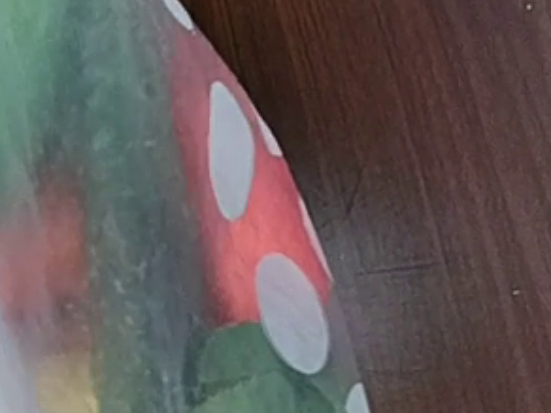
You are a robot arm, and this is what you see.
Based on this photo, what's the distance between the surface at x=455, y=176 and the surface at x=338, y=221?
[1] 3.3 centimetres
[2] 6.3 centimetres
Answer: [2] 6.3 centimetres
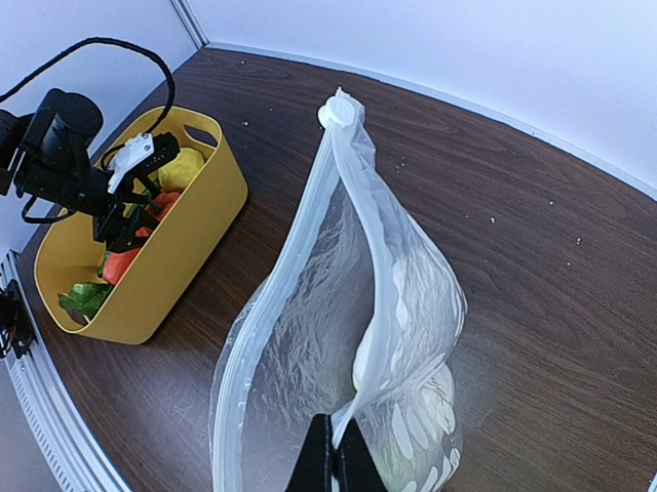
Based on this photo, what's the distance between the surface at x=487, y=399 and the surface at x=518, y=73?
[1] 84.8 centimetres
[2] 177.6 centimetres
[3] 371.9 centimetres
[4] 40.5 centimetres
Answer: [4] 40.5 centimetres
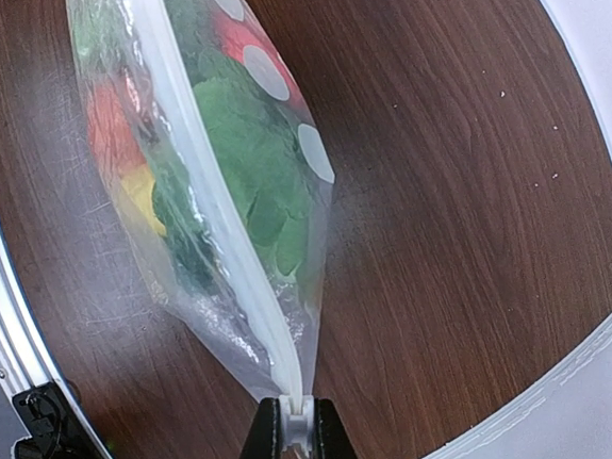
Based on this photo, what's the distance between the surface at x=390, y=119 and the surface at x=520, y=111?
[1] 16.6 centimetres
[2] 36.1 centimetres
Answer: [1] 16.6 centimetres
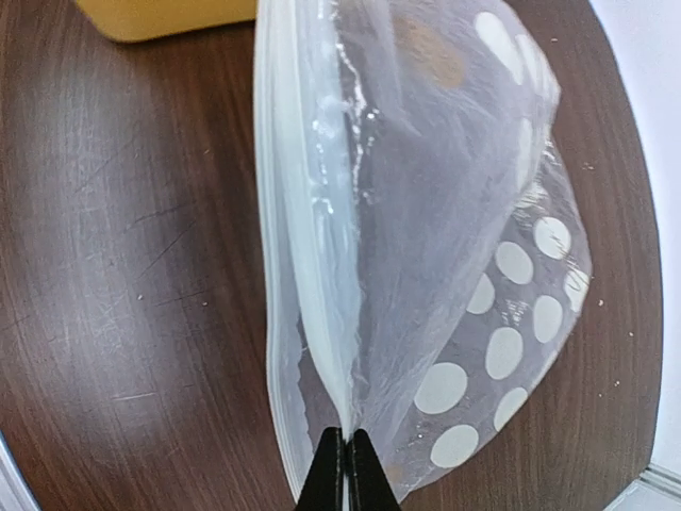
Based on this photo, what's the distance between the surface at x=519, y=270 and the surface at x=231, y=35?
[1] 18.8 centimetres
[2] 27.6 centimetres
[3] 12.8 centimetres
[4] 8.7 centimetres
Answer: [2] 27.6 centimetres
